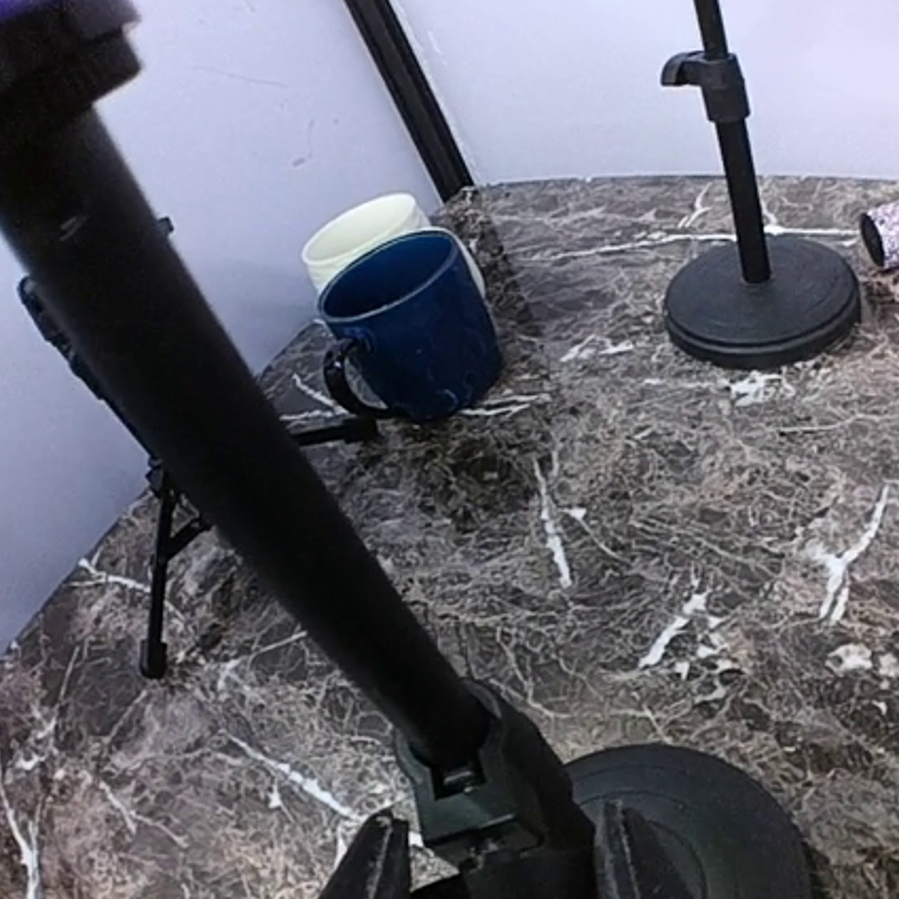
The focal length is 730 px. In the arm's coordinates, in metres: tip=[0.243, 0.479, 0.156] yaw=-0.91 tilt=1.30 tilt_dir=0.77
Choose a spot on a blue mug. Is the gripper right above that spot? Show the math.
Blue mug: at (405, 326)
Spot straight below the gripper: (503, 844)
Gap right in the picture ≈ -0.081 m
Gap up in the picture ≈ 0.296 m
Picture right, in the arm's axes = (cos(yaw), sin(yaw)) = (cos(-0.91), sin(-0.91)) = (0.614, -0.790)
Picture up, in the arm's axes = (-sin(yaw), cos(yaw)) = (0.790, 0.614)
Move = gap right * picture right + gap up * picture up = -0.081 * (0.614, -0.790) + 0.296 * (0.790, 0.614) = (0.184, 0.246) m
Target = tip + move = (0.243, 0.479) + (0.184, 0.246) = (0.427, 0.725) m
Length of the move = sqrt(0.184^2 + 0.246^2) = 0.307 m
Lined up (within 0.02 m)? 0.307 >= 0.02, so no
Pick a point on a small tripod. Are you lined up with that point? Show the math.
Small tripod: at (161, 538)
Spot straight below the gripper: (503, 844)
Gap right in the picture ≈ -0.246 m
Gap up in the picture ≈ 0.224 m
Picture right, in the arm's axes = (cos(yaw), sin(yaw)) = (cos(-0.91), sin(-0.91)) = (0.614, -0.790)
Picture up, in the arm's axes = (-sin(yaw), cos(yaw)) = (0.790, 0.614)
Move = gap right * picture right + gap up * picture up = -0.246 * (0.614, -0.790) + 0.224 * (0.790, 0.614) = (0.026, 0.332) m
Target = tip + move = (0.243, 0.479) + (0.026, 0.332) = (0.269, 0.811) m
Length of the move = sqrt(0.026^2 + 0.332^2) = 0.333 m
Lined up (within 0.02 m)? 0.333 >= 0.02, so no
